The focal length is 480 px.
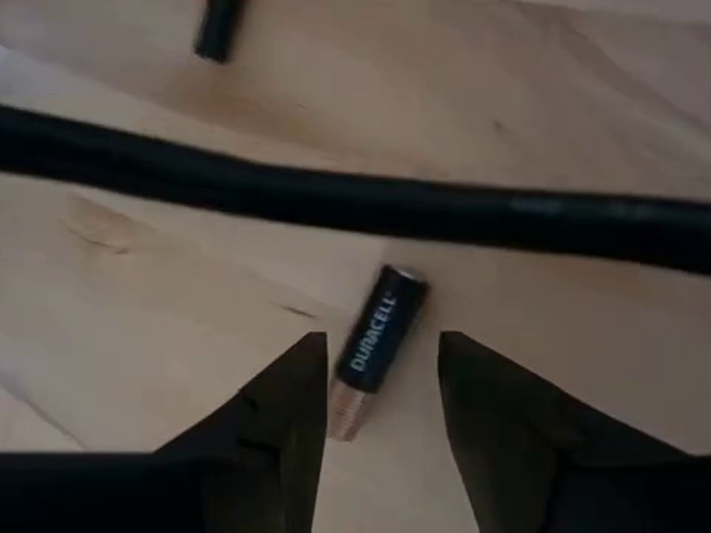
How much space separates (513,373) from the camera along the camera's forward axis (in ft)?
0.273

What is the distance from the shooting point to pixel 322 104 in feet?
0.449

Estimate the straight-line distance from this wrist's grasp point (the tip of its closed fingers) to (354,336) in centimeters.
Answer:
1.9

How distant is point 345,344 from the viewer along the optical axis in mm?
130

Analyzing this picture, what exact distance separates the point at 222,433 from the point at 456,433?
0.164 ft

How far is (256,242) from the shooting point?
146 mm

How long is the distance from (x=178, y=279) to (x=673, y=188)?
0.140m

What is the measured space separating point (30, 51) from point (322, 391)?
0.615ft

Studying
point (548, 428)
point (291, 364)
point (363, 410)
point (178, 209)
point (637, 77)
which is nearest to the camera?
point (548, 428)

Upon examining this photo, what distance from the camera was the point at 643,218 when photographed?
10.7 centimetres

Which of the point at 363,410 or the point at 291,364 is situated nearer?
the point at 291,364

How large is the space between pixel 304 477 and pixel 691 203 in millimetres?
97

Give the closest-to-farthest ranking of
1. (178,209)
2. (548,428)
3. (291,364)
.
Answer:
(548,428) < (291,364) < (178,209)

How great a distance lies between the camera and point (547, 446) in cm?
6.2

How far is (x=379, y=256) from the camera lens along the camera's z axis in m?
0.132

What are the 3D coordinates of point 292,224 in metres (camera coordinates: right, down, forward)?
(-0.019, -0.012, 0.141)

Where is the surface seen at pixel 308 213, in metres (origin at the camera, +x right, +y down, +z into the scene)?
(-0.014, -0.015, 0.138)

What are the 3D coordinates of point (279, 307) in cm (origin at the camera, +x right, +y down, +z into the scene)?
(-2.3, 1.2, 14.4)

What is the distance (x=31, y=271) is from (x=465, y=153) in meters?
0.173

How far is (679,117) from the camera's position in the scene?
0.106 meters

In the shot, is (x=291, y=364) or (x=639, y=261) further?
(x=639, y=261)

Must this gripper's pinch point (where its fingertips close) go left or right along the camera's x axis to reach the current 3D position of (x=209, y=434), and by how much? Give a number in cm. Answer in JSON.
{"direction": "left", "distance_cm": 2.4}

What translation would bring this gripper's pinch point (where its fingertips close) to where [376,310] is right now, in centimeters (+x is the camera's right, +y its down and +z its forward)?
(0.0, -0.9, 1.4)

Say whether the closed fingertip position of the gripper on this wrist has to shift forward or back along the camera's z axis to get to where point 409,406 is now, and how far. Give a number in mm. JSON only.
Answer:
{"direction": "forward", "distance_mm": 20}

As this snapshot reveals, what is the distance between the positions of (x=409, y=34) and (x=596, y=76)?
4.7cm

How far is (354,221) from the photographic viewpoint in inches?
5.24
